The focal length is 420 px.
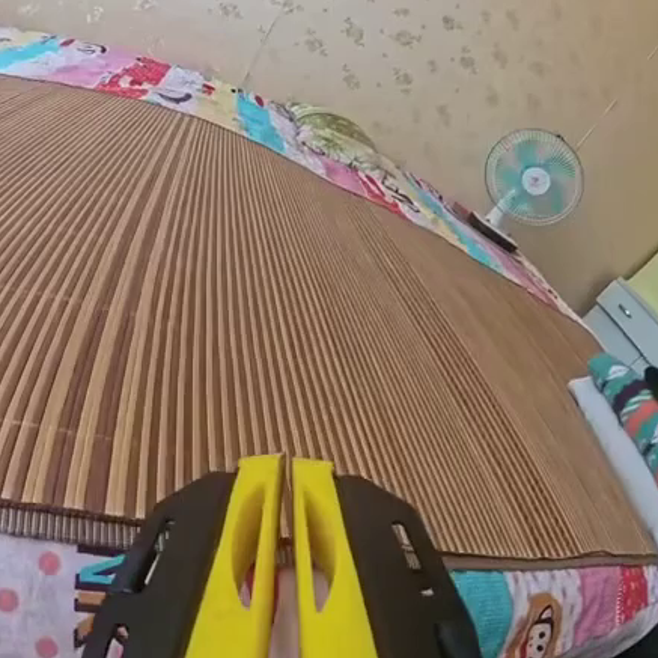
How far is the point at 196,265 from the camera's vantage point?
38.2cm

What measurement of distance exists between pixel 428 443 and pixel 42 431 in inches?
11.95

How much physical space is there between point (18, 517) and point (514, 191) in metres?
1.845

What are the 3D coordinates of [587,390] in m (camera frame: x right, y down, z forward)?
(0.525, 0.091, 0.778)

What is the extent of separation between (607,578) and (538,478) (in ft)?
0.489

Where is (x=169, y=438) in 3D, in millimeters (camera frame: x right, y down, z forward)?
(-89, 58, 220)

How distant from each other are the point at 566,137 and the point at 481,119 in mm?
463

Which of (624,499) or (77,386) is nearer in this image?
(77,386)

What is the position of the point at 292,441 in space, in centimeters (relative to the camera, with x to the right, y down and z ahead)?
(-2.4, 7.4, 27.4)

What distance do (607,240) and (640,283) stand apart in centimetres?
38.0

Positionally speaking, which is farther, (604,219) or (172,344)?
(604,219)

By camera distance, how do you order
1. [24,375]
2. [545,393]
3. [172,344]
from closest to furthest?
1. [24,375]
2. [172,344]
3. [545,393]

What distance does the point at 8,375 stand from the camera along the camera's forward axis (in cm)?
19.5

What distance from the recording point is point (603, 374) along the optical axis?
0.753 meters

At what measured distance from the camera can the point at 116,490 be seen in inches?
7.04

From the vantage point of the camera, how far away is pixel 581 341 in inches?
47.71

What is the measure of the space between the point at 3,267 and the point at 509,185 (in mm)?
1751

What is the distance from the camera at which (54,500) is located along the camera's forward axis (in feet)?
0.514

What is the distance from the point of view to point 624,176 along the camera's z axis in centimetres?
194.4

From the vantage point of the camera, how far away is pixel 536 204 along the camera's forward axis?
5.284ft

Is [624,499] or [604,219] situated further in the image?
[604,219]

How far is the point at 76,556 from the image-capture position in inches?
5.71

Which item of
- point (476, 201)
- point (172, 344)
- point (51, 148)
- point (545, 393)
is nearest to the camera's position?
point (172, 344)
